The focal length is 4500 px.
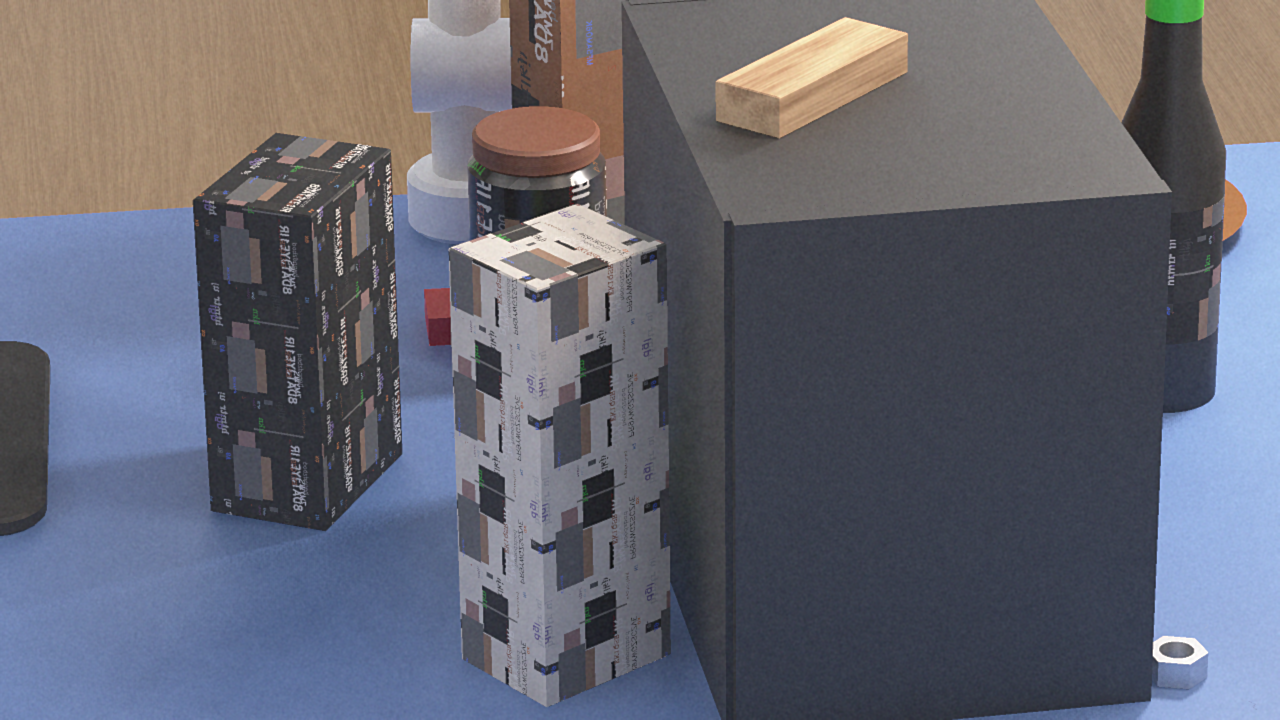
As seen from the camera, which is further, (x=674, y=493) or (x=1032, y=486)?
(x=674, y=493)

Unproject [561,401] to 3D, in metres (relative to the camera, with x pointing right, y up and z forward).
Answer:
(-0.036, -0.019, 2.040)

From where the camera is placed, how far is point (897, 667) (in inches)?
81.39

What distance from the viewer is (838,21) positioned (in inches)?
83.89

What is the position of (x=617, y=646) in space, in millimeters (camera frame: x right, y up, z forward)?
(-11, -135, 2117)

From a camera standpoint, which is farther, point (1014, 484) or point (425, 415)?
point (425, 415)

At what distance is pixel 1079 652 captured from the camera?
208.0 centimetres

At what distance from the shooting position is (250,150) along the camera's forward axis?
4.713m

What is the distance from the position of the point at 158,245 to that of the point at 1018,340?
742 mm

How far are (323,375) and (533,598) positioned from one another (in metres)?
0.213

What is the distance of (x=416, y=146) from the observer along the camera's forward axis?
4717 mm

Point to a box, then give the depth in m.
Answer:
(298,329), 2.221 m

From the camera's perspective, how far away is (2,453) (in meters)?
2.328

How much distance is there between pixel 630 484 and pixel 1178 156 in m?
0.399

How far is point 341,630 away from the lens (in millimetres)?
2170

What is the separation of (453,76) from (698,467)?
1.717 ft

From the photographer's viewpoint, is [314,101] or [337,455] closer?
[337,455]

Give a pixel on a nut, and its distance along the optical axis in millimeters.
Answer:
(1178,662), 2103 millimeters

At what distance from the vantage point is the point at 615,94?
2.441 m
